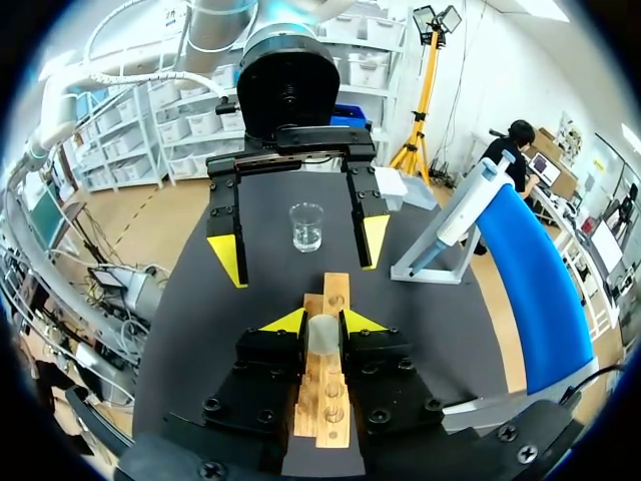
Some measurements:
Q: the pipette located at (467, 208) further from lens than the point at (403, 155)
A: Nope
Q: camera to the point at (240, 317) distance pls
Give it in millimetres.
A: Roughly 328 millimetres
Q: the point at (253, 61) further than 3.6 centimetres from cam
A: Yep
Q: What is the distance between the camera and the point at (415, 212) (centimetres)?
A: Roughly 55.0 centimetres
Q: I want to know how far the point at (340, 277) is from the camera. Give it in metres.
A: Roughly 0.300 metres
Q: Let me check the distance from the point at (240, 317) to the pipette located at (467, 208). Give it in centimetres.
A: Roughly 37.9 centimetres
